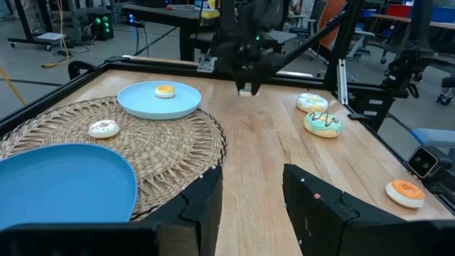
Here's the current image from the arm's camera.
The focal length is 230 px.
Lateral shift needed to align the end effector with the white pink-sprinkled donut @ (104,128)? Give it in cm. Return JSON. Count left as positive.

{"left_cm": 22.8}

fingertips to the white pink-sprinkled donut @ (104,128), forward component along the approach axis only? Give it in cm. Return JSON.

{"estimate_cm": 27.9}

